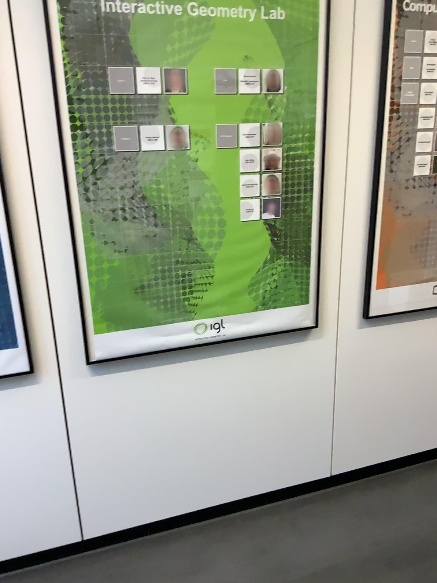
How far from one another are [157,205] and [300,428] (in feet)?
3.84

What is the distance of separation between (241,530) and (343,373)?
31.3 inches

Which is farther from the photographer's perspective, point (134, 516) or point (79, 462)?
point (134, 516)

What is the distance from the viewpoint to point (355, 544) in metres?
1.96

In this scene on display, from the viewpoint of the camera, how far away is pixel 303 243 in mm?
1844

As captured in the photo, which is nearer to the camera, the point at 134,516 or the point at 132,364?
the point at 132,364

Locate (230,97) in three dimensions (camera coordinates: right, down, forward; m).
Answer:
(0.04, -0.62, 1.61)

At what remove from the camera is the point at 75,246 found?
1.60 m

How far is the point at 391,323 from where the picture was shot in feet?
6.92

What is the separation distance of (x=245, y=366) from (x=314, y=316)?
13.6 inches

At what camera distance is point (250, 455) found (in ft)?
6.84

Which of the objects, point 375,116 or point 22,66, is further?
point 375,116

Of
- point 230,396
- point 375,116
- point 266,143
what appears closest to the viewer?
point 266,143

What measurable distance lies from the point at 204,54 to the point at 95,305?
90 centimetres

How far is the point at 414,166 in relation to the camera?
74.3 inches

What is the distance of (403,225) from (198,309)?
91cm

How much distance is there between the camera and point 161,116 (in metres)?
1.55

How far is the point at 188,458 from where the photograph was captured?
1.99m

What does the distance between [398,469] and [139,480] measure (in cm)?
128

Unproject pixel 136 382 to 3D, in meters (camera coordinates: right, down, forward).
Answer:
(-0.30, 0.37, 1.81)

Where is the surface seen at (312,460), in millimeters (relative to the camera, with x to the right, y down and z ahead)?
(429, 795, 2199)

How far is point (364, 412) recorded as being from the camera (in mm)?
2215

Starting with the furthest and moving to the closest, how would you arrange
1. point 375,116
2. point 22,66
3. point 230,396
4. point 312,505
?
point 312,505, point 230,396, point 375,116, point 22,66
